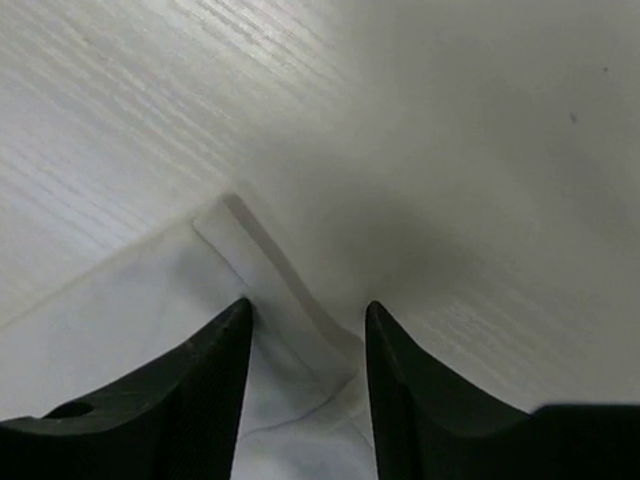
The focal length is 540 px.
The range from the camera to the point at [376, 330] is 0.121 metres.
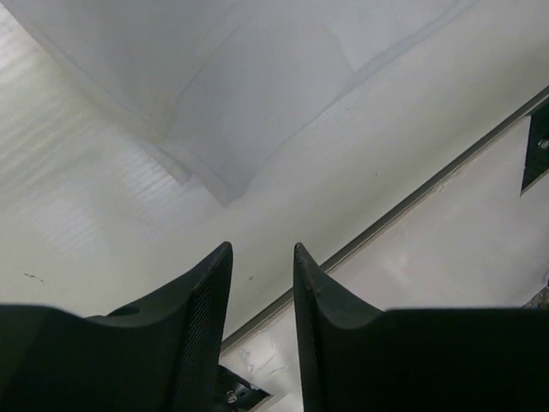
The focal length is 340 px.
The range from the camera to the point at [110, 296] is 0.240 metres.
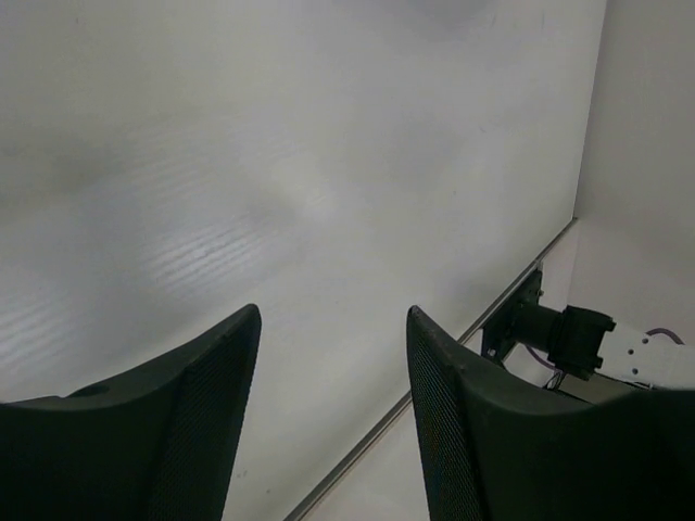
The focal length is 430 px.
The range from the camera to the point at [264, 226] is 0.254 metres.
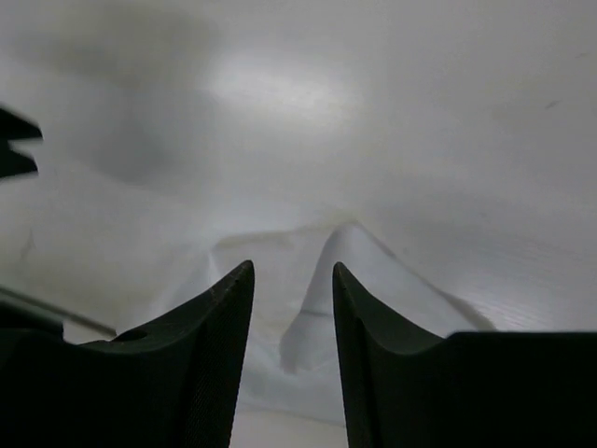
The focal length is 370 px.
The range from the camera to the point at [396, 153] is 0.303 metres.
